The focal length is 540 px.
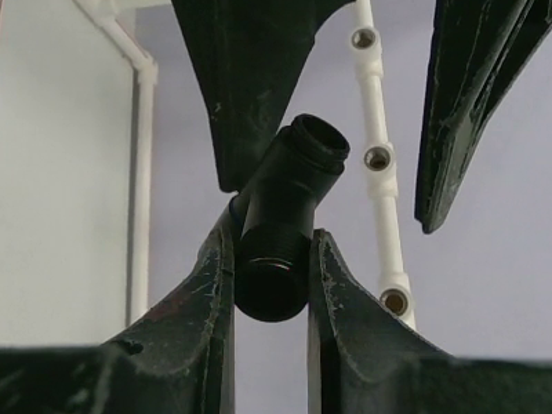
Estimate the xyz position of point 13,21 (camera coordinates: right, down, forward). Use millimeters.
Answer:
(-288, -203, 584)

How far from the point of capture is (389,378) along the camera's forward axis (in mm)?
35

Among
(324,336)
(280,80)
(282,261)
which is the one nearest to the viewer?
(324,336)

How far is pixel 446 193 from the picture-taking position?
14.7cm

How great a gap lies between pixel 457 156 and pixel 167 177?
2.575 feet

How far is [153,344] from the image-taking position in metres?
0.077

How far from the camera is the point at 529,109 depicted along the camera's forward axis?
0.804 m

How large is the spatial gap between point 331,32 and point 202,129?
0.899ft

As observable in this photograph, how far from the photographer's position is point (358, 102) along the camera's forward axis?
2.837 feet

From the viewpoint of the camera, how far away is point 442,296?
773mm

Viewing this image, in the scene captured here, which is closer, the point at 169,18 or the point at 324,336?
the point at 324,336

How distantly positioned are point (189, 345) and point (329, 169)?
0.312 feet

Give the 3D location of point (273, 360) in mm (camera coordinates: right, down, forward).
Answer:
(0, 29, 103)

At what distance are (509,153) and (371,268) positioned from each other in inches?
10.62

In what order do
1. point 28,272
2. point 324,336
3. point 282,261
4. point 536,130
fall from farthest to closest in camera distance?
1. point 536,130
2. point 28,272
3. point 282,261
4. point 324,336

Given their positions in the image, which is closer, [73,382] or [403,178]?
[73,382]

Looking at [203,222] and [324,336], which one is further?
[203,222]

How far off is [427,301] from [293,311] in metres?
0.724

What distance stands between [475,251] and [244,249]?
0.713m

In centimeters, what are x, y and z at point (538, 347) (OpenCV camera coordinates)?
(36.2, 19.2, 74.3)

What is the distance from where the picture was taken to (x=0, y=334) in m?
0.540

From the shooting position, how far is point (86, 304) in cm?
70.3

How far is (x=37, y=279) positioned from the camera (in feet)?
1.985
